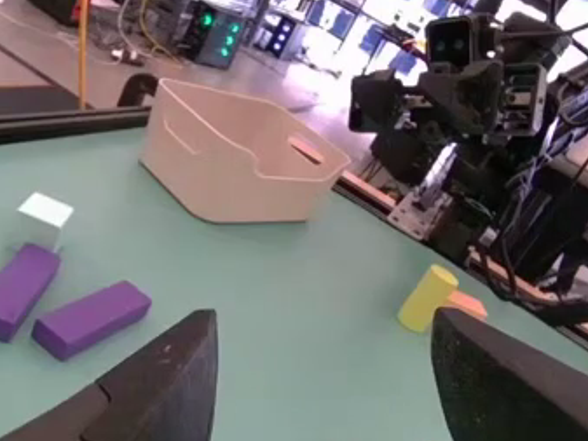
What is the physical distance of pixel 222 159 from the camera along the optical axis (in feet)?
1.60

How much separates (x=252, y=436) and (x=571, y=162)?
989mm

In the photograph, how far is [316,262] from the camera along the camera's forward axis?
1.800 feet

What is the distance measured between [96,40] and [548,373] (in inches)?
164.92

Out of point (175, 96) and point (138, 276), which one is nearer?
point (138, 276)

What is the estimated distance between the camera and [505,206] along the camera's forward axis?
0.67 metres

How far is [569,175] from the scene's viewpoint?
1054mm

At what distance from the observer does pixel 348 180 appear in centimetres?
79.0

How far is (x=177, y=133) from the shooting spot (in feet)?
1.69

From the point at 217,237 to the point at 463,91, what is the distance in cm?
23.9

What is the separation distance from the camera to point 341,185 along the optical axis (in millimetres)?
783

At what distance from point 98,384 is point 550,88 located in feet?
2.17

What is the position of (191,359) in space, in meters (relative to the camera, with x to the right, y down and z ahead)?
(-0.016, 0.021, 0.085)

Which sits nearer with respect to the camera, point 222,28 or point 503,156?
point 503,156

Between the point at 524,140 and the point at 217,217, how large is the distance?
0.35m

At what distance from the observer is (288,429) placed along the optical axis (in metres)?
0.33

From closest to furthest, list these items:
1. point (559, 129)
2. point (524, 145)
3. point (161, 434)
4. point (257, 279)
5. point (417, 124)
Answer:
1. point (161, 434)
2. point (257, 279)
3. point (417, 124)
4. point (524, 145)
5. point (559, 129)

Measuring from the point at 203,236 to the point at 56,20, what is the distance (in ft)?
12.97

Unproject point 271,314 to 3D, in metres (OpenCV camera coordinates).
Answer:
(-0.018, 0.072, 0.431)

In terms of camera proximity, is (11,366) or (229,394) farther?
(229,394)

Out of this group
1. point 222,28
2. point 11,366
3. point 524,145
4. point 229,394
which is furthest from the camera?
point 222,28

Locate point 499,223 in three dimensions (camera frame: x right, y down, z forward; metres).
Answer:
(0.246, 0.005, 0.689)

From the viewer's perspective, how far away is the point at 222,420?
1.021 feet
